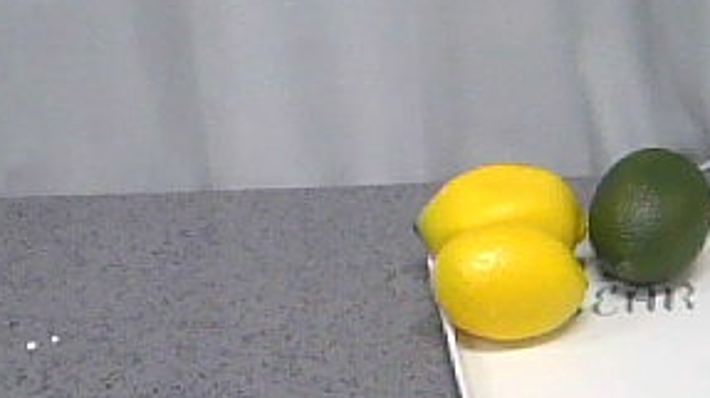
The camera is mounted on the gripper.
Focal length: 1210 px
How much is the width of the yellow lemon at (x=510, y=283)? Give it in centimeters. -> Around 7.5 centimeters.
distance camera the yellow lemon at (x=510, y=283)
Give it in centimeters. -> Around 58.5 centimeters.
